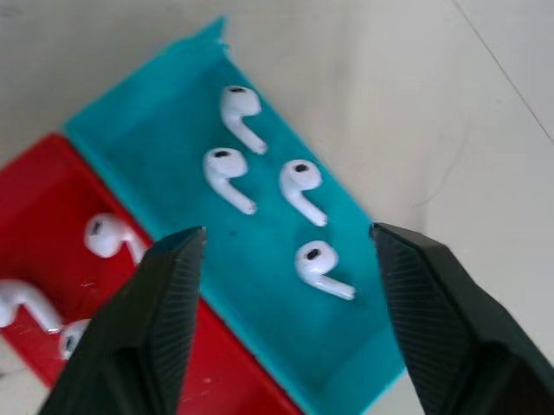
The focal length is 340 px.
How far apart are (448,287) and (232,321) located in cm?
9.1

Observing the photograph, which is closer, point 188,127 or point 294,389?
point 294,389

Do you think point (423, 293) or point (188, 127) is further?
point (188, 127)

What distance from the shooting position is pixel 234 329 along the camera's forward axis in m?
0.13

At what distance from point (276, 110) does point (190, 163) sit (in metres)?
0.05

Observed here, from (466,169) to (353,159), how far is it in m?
0.07

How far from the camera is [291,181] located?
167 mm

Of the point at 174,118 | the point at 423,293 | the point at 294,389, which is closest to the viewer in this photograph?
the point at 423,293

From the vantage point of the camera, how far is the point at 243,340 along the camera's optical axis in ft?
0.44

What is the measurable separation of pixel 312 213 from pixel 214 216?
48 millimetres

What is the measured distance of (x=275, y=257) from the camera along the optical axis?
0.17 metres

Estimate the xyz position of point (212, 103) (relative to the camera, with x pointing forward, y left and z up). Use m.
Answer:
(0.169, 0.030, 0.051)

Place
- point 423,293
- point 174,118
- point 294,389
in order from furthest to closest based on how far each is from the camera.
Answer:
1. point 174,118
2. point 294,389
3. point 423,293

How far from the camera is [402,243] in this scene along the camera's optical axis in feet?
0.27

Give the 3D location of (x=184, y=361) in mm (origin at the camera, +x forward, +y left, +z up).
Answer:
(78, 20, -35)

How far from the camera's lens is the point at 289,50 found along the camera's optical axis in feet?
0.60

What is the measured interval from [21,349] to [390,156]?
20.2 cm

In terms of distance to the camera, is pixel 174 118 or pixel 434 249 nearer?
pixel 434 249

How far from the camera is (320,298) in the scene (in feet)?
0.56

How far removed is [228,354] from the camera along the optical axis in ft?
0.52

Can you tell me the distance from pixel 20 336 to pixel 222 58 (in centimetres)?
16.0

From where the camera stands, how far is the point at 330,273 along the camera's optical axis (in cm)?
17.2

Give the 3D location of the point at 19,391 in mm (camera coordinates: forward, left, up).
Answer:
(153, 115, -84)
